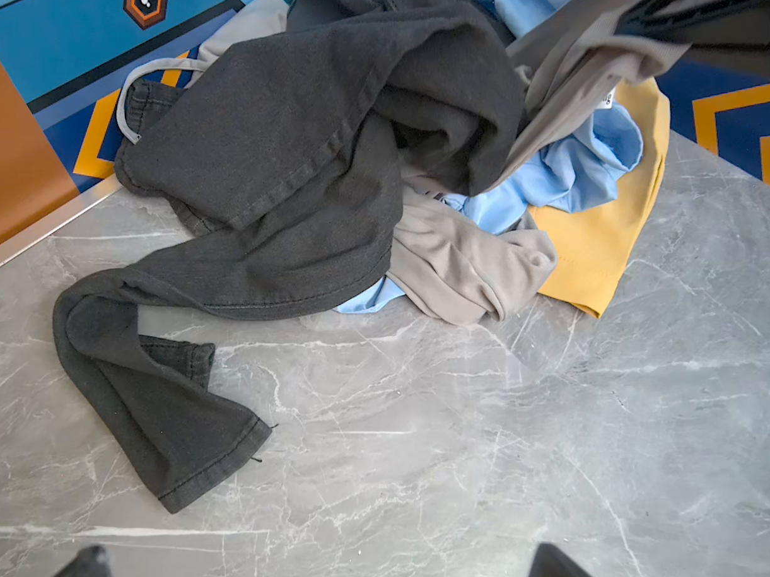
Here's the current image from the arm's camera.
Which way do you shift the gripper sideways to widen the gap between it and the dark charcoal garment seen at (272, 149)? Answer: right
As pictured, is the cloth seen at (465, 273) to the left or the right of the gripper fingers? Answer: right
For reaching the dark charcoal garment seen at (272, 149), does the cloth seen at (465, 273) go up or down in the picture? Answer: up
